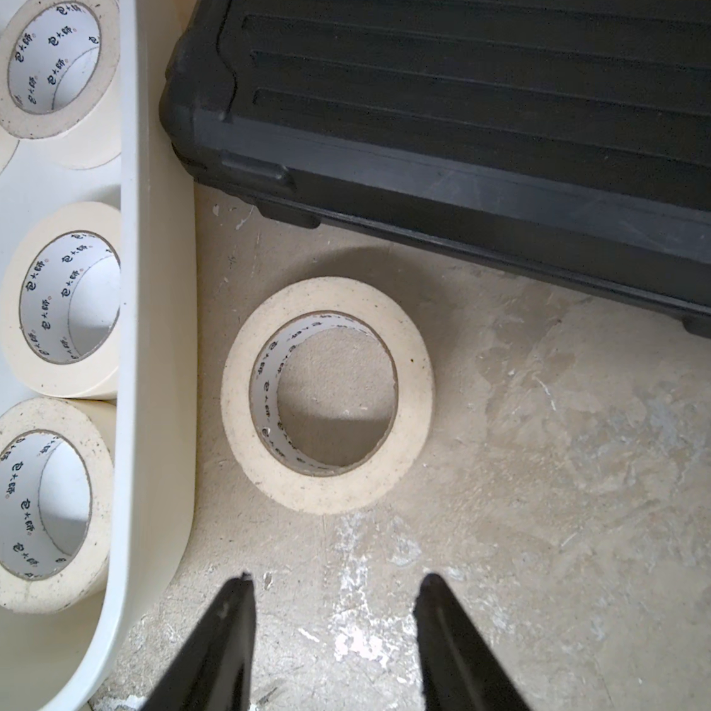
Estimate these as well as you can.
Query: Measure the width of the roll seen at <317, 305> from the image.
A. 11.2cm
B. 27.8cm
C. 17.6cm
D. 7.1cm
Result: A
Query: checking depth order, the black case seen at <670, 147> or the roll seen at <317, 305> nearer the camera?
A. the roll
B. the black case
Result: B
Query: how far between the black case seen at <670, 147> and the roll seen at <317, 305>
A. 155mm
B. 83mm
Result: A
